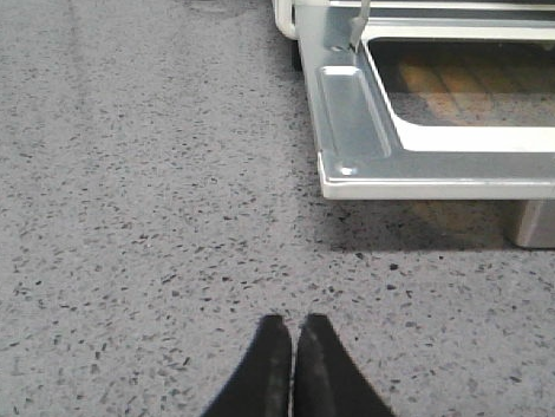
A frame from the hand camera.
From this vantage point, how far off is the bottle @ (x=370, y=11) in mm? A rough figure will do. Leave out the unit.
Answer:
Bottle not visible.
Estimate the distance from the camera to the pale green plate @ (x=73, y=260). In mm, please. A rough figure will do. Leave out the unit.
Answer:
No pale green plate in this image.
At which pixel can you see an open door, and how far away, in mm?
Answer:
(x=354, y=132), 207 millimeters
